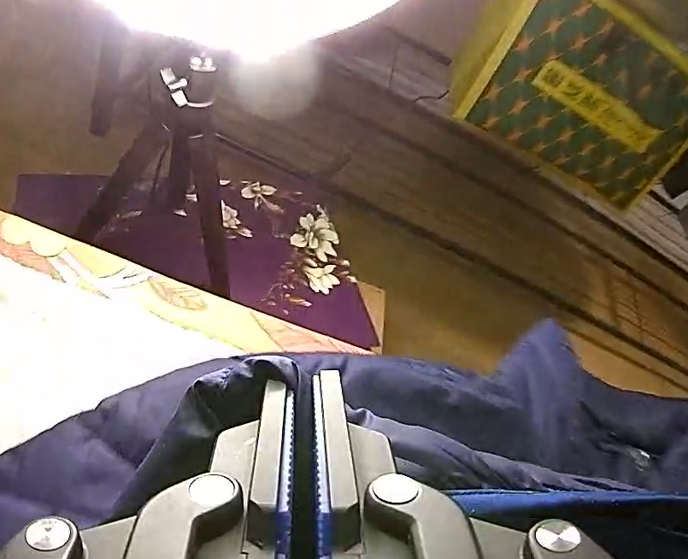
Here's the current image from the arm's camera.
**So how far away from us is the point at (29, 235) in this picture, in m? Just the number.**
0.265

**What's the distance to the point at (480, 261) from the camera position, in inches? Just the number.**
36.9

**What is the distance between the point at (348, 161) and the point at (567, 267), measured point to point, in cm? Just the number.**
51.3

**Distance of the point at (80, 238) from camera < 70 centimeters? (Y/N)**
Y.

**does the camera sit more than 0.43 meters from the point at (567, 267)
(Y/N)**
Y.

